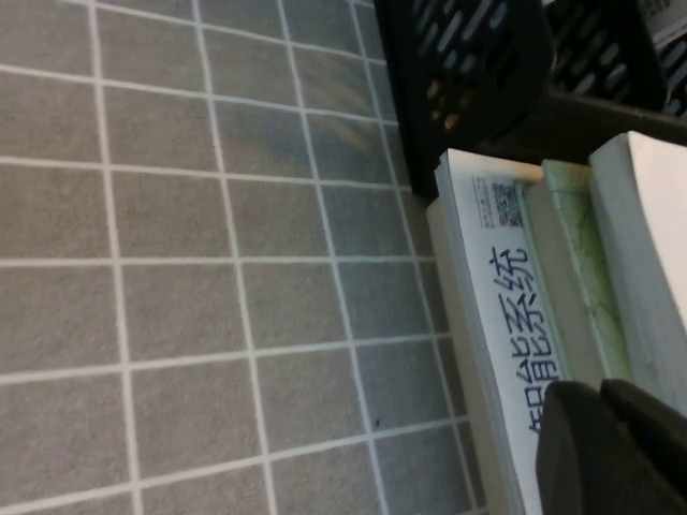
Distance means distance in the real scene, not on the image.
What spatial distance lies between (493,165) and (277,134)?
109 mm

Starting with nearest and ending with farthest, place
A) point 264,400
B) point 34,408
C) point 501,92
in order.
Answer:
point 34,408 < point 264,400 < point 501,92

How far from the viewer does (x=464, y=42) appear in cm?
33.8

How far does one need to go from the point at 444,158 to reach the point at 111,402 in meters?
0.18

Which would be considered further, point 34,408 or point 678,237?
point 678,237

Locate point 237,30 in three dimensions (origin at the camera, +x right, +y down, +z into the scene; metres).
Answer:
(-0.053, -0.124, 0.342)

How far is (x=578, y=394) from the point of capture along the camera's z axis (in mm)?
104

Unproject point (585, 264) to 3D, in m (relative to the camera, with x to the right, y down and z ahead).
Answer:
(0.113, -0.001, 0.299)

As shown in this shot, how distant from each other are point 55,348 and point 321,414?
108 millimetres

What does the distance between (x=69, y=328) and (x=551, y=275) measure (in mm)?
211

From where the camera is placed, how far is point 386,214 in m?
0.34

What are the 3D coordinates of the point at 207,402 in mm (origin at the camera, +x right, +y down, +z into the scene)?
(-51, 53, 250)

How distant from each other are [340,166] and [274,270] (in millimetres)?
79

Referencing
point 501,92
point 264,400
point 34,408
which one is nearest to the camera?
point 34,408

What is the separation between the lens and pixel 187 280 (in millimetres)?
267

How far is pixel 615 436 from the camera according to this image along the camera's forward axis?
0.294 feet

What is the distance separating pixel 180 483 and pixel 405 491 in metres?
0.10

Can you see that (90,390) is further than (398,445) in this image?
No

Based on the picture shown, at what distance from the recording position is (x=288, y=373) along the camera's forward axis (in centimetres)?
27.4

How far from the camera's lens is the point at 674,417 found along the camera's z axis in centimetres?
9.6

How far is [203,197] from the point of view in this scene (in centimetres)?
28.8

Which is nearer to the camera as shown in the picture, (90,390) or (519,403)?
(90,390)

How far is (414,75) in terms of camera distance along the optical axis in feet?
1.22
